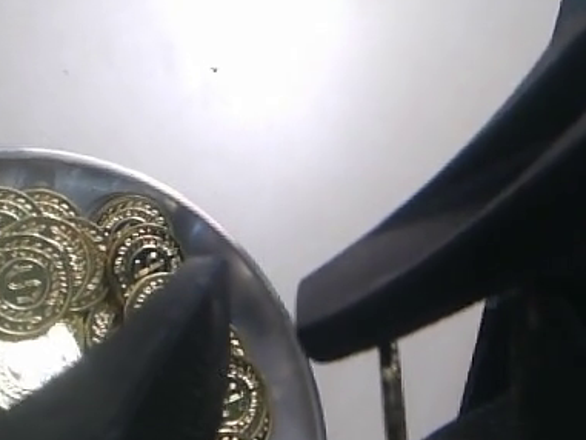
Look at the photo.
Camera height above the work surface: 25.3 cm
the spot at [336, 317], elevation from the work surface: 15.9 cm
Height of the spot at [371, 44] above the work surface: 0.0 cm
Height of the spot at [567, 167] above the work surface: 20.4 cm
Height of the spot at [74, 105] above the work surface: 0.0 cm
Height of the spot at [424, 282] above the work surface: 17.6 cm
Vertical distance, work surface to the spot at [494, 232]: 19.0 cm
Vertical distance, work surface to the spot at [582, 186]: 20.4 cm
